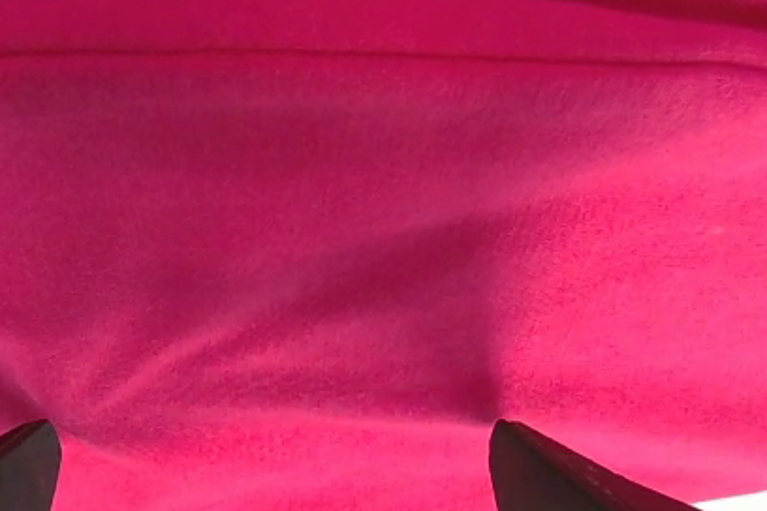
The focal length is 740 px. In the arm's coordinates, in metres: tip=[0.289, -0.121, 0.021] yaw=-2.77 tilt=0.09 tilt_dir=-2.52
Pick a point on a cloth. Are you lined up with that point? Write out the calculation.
Cloth: pixel (271, 190)
Spot straight below the gripper: (269, 436)
Error right in the picture: about 0.001 m
Error up in the picture: about 0.058 m
Picture right, in the arm's axes = (cos(yaw), sin(yaw)) = (cos(-2.77), sin(-2.77)) = (-0.932, -0.363)
Picture up, in the arm's axes = (-sin(yaw), cos(yaw)) = (0.363, -0.932)
Move = error right * picture right + error up * picture up = 0.001 * (-0.932, -0.363) + 0.058 * (0.363, -0.932) = (0.020, -0.054) m
Goal = tip + move = (0.289, -0.121) + (0.020, -0.054) = (0.309, -0.175) m
Length of the move = sqrt(0.020^2 + (-0.054)^2) = 0.058 m
Lined up (within 0.02 m)? 0.058 >= 0.02, so no
